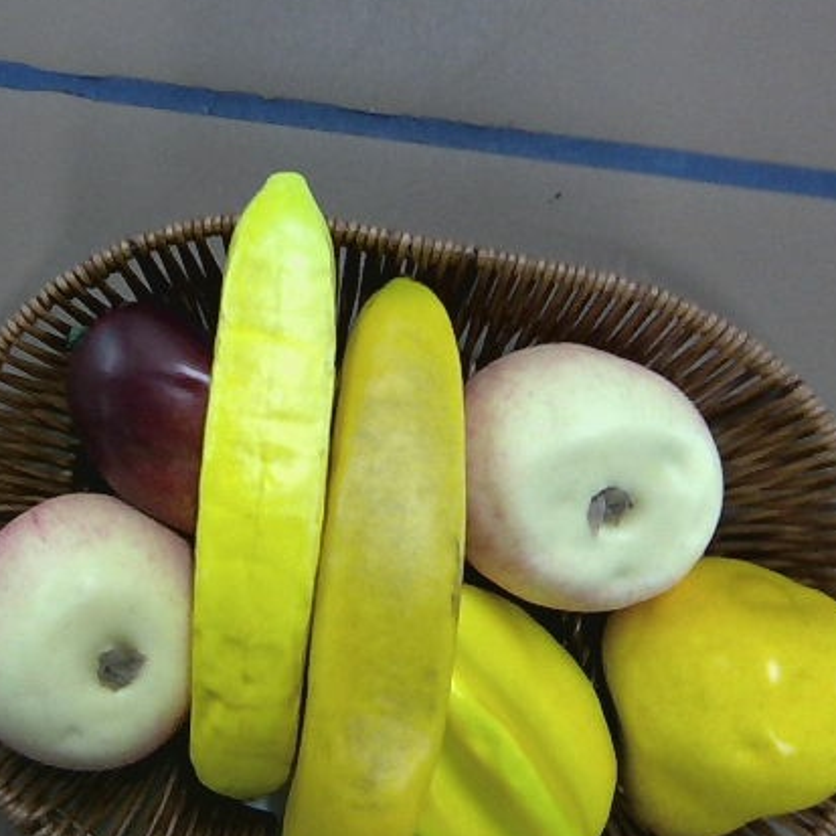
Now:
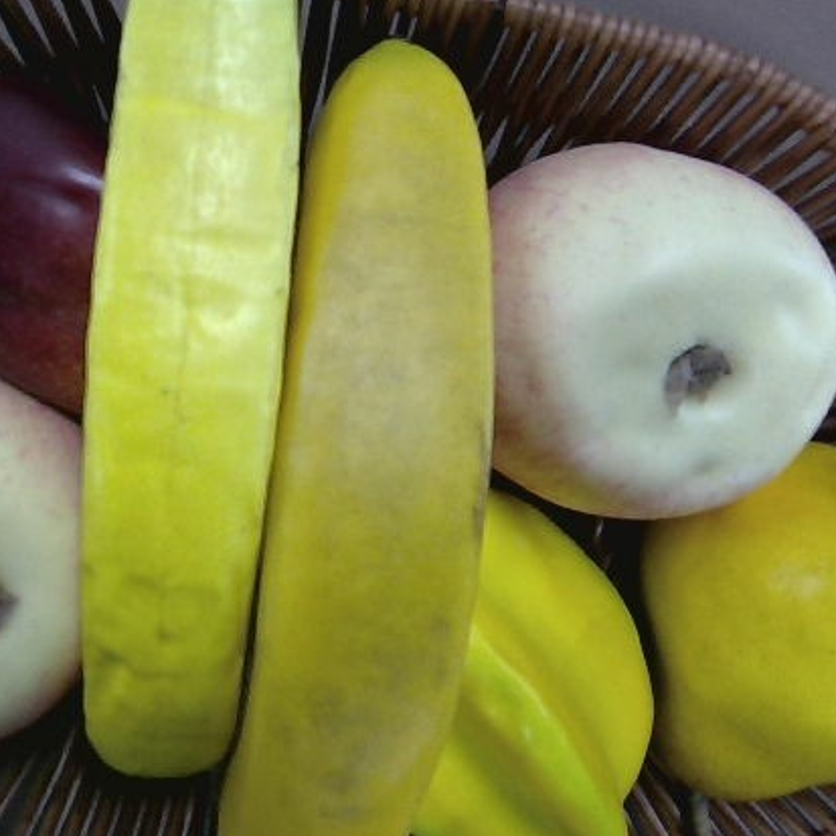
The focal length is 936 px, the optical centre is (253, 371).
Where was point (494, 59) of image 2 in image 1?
[474, 288]
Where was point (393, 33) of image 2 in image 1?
[403, 272]
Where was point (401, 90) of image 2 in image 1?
[404, 317]
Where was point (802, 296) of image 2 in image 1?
[681, 453]
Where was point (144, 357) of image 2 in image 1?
[236, 493]
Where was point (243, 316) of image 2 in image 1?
[299, 468]
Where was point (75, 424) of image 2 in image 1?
[184, 537]
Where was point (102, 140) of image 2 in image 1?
[207, 350]
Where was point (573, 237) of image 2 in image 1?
[522, 413]
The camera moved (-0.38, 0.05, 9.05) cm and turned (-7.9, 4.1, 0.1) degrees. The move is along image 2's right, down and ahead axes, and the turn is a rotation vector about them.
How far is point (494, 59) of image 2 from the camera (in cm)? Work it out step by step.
In image 1: (474, 288)
Lens distortion: small
Corrected for the turn = (474, 288) rotated by (7.9, -4.1, -0.1) degrees = (408, 157)
Disparity in y = 157 − 59 = 98 px
Pixels from centre = 157 − 371 = -214 px
Depth = (focal length × move down − pixels from centre × move ahead) ÷ disparity = (936 × 0.05 − (-214) × 9.05) ÷ 98 = (46.8 − (-1936.7)) ÷ 98 = 1983.5 ÷ 98 = 20.2 cm
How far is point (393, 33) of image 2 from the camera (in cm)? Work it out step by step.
In image 1: (403, 272)
Lens distortion: small
Corrected for the turn = (403, 272) rotated by (7.9, -4.1, -0.1) degrees = (337, 140)
Disparity in y = 140 − 33 = 107 px
Pixels from centre = 140 − 371 = -231 px
Depth = (focal length × move down − pixels from centre × move ahead) ÷ disparity = (936 × 0.05 − (-231) × 9.05) ÷ 107 = (46.8 − (-2090.55)) ÷ 107 = 2137.35 ÷ 107 = 20.0 cm
